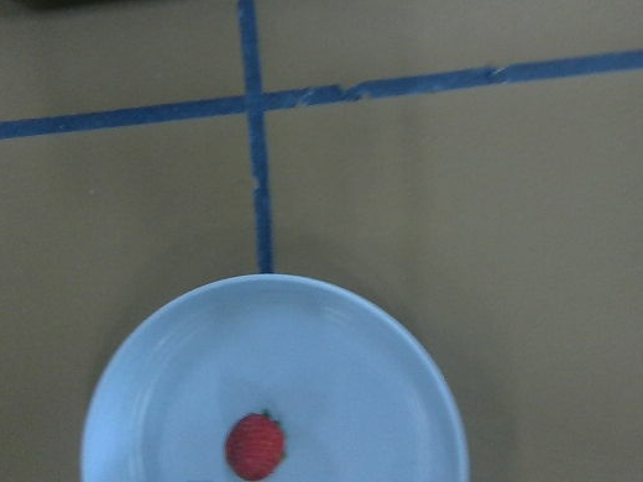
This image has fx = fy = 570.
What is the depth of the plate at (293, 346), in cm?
29.2
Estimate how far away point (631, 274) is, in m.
0.298
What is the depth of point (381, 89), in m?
0.310
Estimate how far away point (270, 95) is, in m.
0.316
